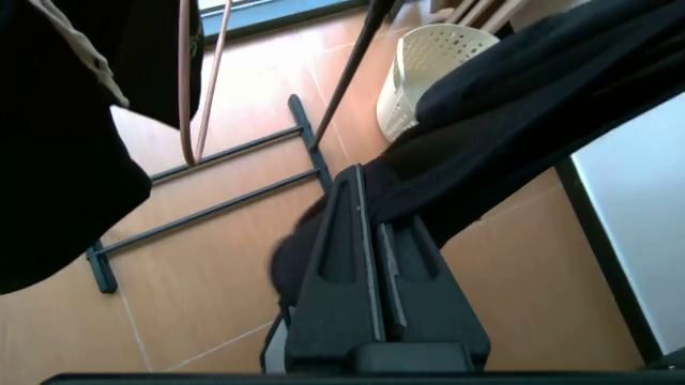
<question>camera to the spot at (165, 164) longer than camera to the spot at (531, 283)? True or false?</question>
<answer>false</answer>
<question>What is the distance between the camera and the spot at (200, 178)?</question>
<answer>112.1 cm</answer>
<question>Give me the depth of the spot at (46, 310).</question>
<answer>98.4 cm</answer>
<question>How far away does the spot at (140, 273) sit from the point where this was shot?</question>
<answer>104.4 cm</answer>
